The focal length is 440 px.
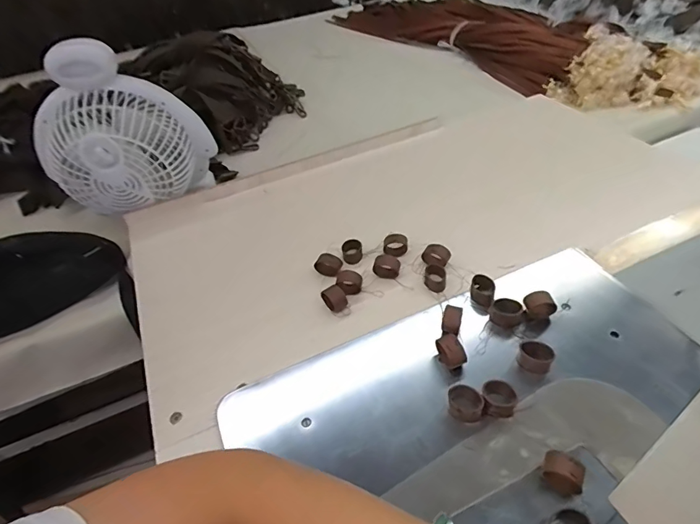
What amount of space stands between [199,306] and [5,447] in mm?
480

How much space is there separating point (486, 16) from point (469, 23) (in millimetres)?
80

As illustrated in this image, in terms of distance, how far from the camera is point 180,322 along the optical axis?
51.6 cm

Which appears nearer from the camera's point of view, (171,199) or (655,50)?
(171,199)

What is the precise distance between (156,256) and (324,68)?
0.835 m

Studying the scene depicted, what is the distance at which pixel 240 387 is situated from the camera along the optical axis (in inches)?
17.74

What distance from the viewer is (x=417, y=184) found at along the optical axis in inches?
26.35

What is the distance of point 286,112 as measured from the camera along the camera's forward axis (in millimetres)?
1019

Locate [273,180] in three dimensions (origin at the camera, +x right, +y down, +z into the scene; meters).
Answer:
(-0.127, -0.137, 0.734)

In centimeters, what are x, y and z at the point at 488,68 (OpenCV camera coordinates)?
(35.6, -50.0, 113.6)

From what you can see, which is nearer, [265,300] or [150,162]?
[265,300]

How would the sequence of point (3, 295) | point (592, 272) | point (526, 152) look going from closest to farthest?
point (592, 272) → point (3, 295) → point (526, 152)

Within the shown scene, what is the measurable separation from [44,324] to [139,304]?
172 mm

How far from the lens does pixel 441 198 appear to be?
0.647 metres

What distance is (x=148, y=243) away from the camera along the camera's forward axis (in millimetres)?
619

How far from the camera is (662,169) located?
2.378 ft

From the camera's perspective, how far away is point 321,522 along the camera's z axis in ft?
0.932

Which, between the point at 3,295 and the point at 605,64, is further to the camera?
the point at 605,64

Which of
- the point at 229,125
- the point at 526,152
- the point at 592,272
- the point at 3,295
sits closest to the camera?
the point at 592,272

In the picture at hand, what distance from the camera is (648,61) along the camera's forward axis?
95.7cm

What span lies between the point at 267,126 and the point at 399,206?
48.4 cm

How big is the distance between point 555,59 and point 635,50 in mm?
161

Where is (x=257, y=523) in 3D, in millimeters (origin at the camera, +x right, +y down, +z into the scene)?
(-57, 162, 273)
